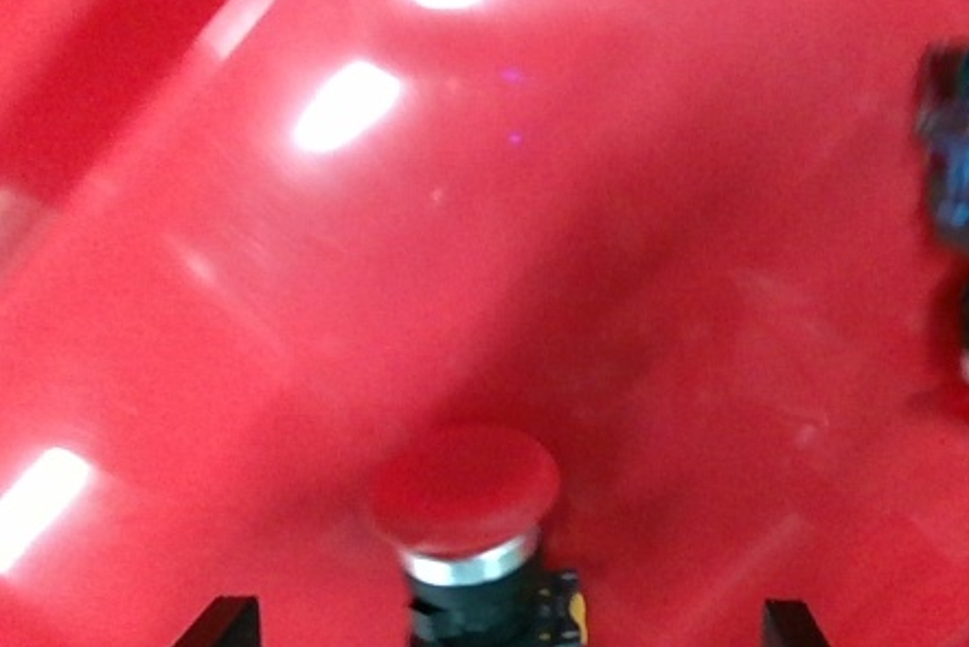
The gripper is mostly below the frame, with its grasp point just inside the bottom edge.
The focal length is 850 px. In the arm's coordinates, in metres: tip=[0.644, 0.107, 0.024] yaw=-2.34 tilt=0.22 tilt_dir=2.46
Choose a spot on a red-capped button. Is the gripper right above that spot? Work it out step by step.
Red-capped button: pixel (465, 490)
Spot straight below the gripper: (515, 597)
Offset right in the picture: about -0.009 m
Offset up in the picture: about 0.019 m
Picture right, in the arm's axes = (cos(yaw), sin(yaw)) = (cos(-2.34), sin(-2.34)) = (-0.696, -0.718)
Picture up, in the arm's axes = (-sin(yaw), cos(yaw)) = (0.718, -0.696)
Move = offset right * picture right + offset up * picture up = -0.009 * (-0.696, -0.718) + 0.019 * (0.718, -0.696) = (0.020, -0.007) m
Target = tip + move = (0.644, 0.107) + (0.020, -0.007) = (0.664, 0.100) m
Length of the move = sqrt(0.020^2 + (-0.007)^2) = 0.021 m
Lined up (within 0.02 m)? 0.021 >= 0.02, so no
